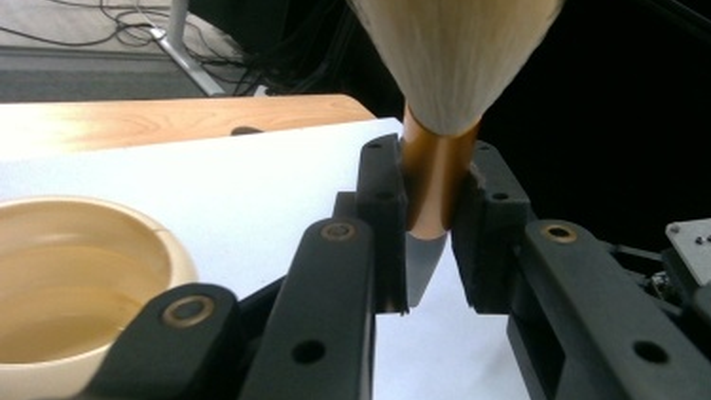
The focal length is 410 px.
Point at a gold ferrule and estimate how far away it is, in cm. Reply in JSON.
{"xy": [437, 154], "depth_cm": 9.2}
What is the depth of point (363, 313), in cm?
6.1
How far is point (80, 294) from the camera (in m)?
0.212
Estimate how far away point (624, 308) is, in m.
0.061
